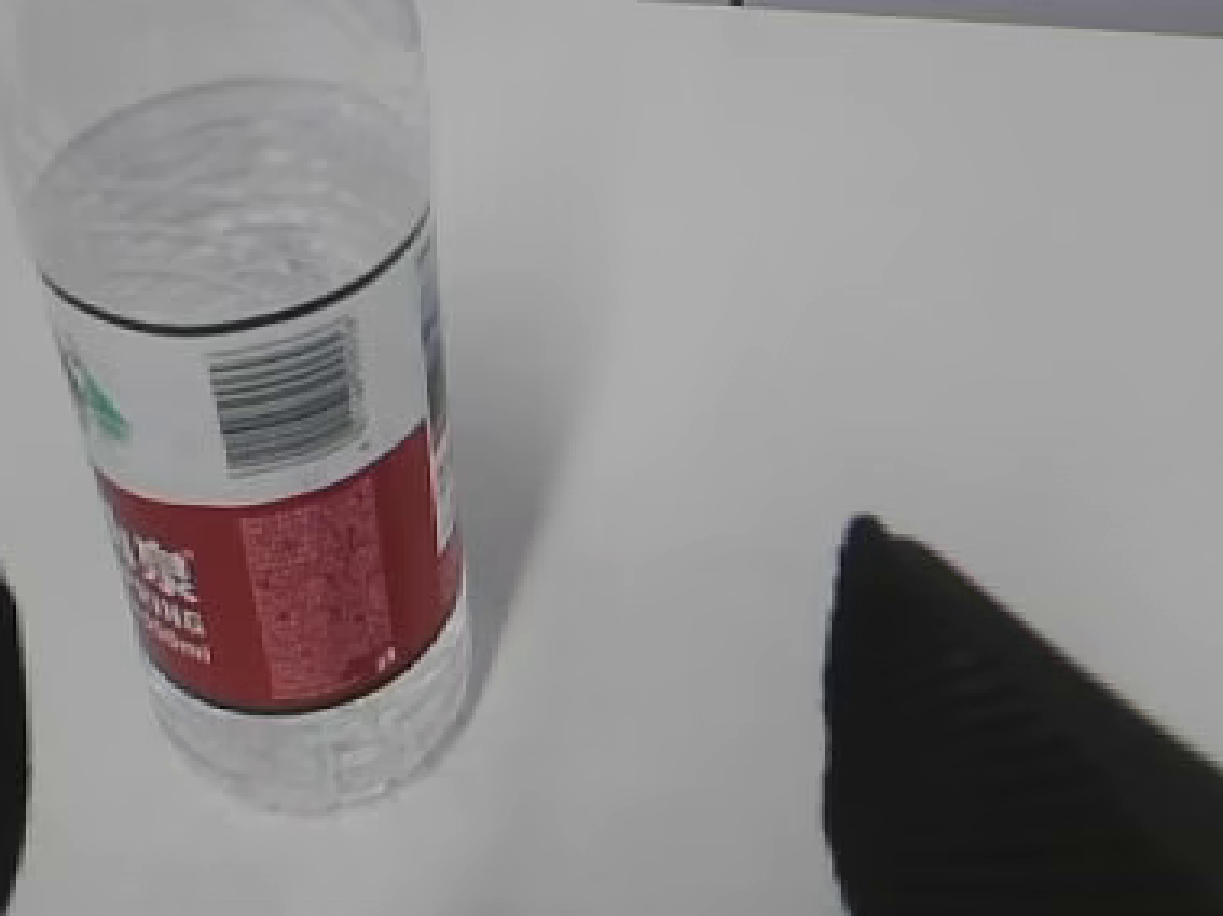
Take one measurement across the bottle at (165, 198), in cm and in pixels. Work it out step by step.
True span ≈ 6.0 cm
Edge pixels: (21, 214), (430, 169)
Span in the image = √((430 - 21)² + (214 - 169)²) = 411 px
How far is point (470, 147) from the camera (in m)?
0.483
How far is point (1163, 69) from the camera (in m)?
0.487
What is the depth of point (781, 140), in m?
0.473
